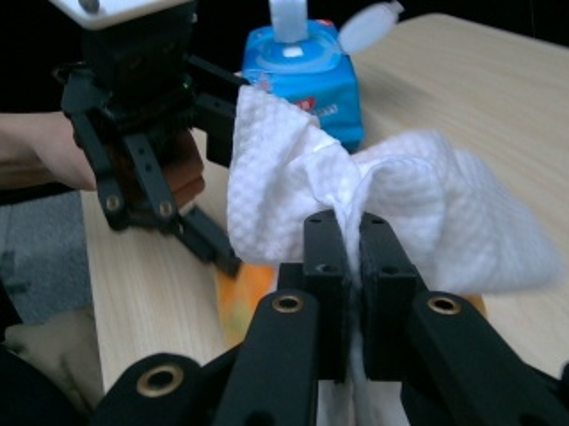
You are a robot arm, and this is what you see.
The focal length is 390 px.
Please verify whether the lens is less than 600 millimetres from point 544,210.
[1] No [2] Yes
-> 2
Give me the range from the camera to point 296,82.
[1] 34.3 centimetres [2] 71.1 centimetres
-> 1
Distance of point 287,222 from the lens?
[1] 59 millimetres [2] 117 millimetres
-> 2
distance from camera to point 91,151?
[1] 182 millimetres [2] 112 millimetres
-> 1
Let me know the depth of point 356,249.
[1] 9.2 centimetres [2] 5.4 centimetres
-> 1
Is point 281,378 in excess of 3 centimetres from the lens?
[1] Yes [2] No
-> 1
